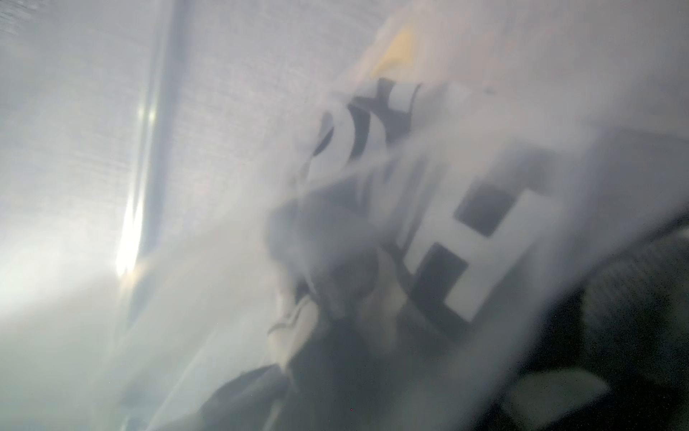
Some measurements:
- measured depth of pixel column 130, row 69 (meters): 0.459
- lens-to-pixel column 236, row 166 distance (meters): 0.552
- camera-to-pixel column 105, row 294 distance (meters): 0.567
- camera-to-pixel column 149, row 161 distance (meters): 0.509
